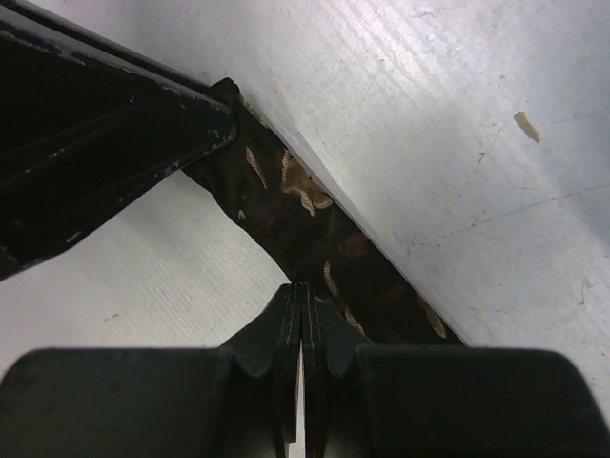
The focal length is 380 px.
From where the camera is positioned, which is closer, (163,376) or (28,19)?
(163,376)

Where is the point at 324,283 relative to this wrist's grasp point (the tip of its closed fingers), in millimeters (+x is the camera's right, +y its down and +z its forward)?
(12, 5, 8)

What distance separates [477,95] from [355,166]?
49mm

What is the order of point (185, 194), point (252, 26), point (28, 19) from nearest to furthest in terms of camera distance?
point (28, 19), point (252, 26), point (185, 194)

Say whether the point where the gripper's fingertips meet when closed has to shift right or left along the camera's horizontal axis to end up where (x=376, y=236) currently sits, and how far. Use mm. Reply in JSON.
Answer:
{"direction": "right", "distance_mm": 32}

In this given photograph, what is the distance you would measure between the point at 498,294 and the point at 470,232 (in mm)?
27

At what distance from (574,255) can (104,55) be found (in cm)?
16.4

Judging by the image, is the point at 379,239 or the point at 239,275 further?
the point at 239,275

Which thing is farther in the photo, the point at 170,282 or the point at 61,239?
the point at 170,282

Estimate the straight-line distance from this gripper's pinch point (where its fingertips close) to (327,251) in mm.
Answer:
16

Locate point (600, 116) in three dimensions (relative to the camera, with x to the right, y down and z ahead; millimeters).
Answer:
(98, -36, 122)

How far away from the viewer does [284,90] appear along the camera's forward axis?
147 millimetres

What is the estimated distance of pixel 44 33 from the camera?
85 millimetres

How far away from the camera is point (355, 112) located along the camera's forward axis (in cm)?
14.2

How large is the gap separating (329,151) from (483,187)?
0.194 ft

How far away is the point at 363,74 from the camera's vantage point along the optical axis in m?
0.14

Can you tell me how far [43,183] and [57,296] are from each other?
0.463 ft

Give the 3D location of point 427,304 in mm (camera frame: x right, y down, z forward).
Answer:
(50, 31, 151)

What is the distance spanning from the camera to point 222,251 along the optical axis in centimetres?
17.3

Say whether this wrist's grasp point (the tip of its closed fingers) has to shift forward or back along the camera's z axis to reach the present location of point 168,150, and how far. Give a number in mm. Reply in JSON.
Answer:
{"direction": "back", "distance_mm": 28}

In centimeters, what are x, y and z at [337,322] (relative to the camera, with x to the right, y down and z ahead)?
(0.9, 2.5, 9.8)

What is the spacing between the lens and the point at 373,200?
0.488 feet

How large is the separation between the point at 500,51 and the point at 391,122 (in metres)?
0.04

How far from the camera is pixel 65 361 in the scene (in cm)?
3.1

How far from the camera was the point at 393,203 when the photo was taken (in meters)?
0.15

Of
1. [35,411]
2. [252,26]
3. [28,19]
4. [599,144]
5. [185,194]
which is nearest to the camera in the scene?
[35,411]

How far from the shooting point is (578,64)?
12.0cm
